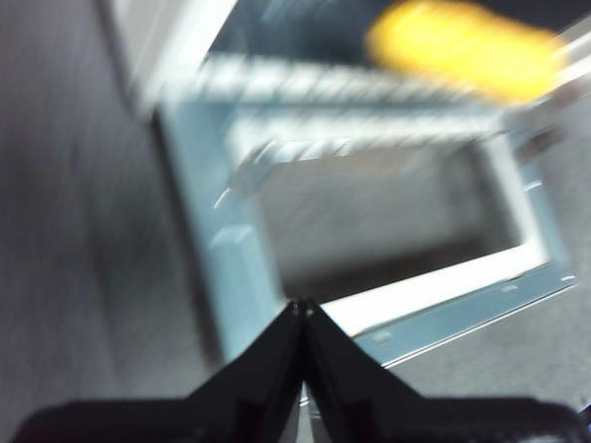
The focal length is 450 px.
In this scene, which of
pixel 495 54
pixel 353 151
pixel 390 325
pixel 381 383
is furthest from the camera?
pixel 353 151

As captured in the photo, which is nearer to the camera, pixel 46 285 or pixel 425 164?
pixel 46 285

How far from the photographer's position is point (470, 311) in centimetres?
32.5

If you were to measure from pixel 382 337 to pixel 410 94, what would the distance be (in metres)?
0.168

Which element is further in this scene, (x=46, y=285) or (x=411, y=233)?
(x=411, y=233)

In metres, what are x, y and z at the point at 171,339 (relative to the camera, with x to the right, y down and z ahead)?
(-0.064, 0.061, 0.231)

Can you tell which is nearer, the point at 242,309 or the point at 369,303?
the point at 242,309

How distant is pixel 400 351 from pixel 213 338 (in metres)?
0.118

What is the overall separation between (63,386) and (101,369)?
16mm

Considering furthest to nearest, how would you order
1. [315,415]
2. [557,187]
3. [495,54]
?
[557,187] > [495,54] > [315,415]

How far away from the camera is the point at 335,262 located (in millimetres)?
295

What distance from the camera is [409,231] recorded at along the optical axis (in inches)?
13.26

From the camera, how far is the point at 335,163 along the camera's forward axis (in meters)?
0.321

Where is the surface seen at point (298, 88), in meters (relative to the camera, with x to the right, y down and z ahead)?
(0.002, -0.077, 0.259)

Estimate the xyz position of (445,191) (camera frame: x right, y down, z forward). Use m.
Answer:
(0.124, -0.025, 0.369)

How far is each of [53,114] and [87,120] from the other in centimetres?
1.6

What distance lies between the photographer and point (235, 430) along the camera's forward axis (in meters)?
0.055

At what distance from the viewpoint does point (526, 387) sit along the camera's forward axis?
35.6 centimetres

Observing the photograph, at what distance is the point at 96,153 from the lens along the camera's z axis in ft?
0.786

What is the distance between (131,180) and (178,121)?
0.136 ft

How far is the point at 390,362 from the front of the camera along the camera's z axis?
278 millimetres

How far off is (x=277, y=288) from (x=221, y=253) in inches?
1.89

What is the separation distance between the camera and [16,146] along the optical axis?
222mm
